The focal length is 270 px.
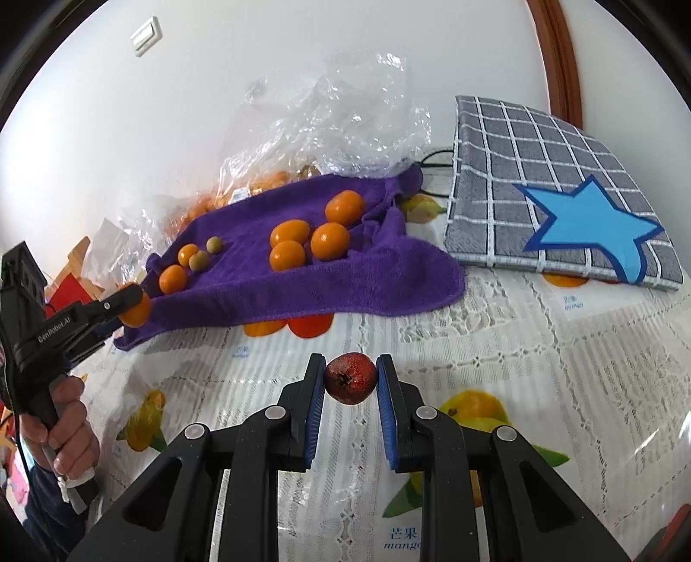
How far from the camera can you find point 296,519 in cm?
9.6

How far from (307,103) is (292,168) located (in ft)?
0.384

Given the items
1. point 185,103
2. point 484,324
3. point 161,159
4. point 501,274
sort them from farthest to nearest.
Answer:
point 161,159 > point 185,103 > point 501,274 > point 484,324

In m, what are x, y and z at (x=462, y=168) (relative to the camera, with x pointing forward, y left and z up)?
(0.234, -0.114, 0.130)

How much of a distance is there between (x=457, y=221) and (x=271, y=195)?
0.266 m

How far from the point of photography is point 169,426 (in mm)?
155

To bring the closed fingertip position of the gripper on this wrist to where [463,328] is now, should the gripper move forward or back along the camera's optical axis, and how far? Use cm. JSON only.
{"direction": "forward", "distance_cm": 2.6}

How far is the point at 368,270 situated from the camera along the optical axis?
0.554 ft

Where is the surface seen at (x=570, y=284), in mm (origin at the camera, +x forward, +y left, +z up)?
(146, -162, 8)

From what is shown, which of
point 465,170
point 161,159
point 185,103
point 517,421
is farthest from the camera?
point 161,159

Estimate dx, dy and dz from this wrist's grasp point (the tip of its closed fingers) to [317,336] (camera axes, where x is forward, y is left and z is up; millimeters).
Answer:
(57, 25, 7)

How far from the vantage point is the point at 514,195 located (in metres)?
0.209

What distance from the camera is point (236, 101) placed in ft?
1.299

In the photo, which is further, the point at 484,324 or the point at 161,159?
the point at 161,159

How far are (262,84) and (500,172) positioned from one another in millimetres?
359

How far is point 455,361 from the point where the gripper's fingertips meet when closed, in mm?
60

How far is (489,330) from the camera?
0.147 m

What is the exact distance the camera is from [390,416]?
7.8cm

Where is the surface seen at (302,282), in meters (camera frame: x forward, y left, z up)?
(0.185, 0.034, 0.009)

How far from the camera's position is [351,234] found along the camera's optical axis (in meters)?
0.252

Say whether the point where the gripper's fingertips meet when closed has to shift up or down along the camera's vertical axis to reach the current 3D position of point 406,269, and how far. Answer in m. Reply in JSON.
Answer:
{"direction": "up", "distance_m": 0.053}

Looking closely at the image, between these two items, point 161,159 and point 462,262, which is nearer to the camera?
point 462,262

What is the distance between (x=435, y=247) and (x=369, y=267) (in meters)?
0.049

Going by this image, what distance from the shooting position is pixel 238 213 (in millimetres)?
368

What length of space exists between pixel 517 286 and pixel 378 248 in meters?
0.103

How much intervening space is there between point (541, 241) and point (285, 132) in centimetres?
43.1

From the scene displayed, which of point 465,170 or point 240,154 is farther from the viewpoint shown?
point 240,154
